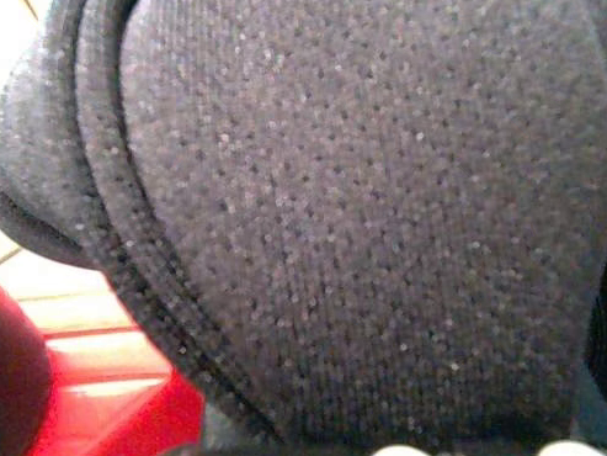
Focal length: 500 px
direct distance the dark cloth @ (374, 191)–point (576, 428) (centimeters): 5.1
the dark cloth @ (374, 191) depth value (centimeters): 5.6
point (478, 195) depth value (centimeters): 5.7
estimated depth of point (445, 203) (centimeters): 5.6
